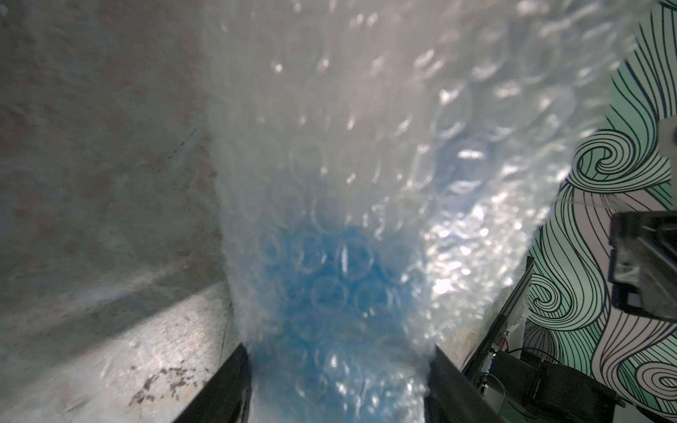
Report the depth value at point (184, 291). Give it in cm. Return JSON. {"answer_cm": 10.6}
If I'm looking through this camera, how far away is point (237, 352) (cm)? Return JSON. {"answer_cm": 8.7}
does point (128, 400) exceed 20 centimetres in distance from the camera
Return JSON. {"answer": false}
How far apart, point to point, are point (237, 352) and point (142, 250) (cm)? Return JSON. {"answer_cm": 5.5}
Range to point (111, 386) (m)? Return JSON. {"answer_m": 0.095}
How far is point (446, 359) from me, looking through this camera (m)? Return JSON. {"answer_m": 0.082}
